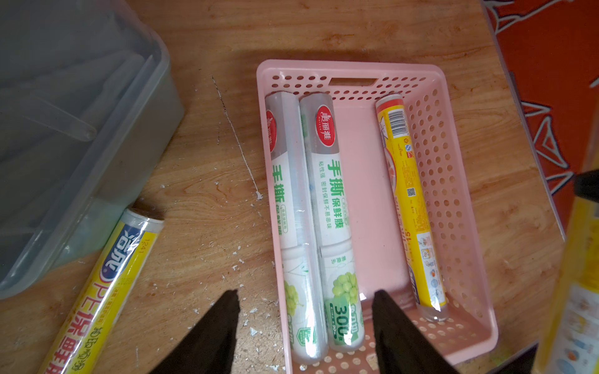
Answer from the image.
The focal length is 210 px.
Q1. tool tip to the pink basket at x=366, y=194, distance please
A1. The pink basket at x=366, y=194 is located 25.7 cm from the end effector's fingertips.

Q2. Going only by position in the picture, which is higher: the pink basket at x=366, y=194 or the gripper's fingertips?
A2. The pink basket at x=366, y=194 is higher in the picture.

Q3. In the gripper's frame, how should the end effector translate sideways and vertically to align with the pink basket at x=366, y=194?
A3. To line the gripper up with the pink basket at x=366, y=194 in its own frame, it should move 10.3 cm right and 7.5 cm down.

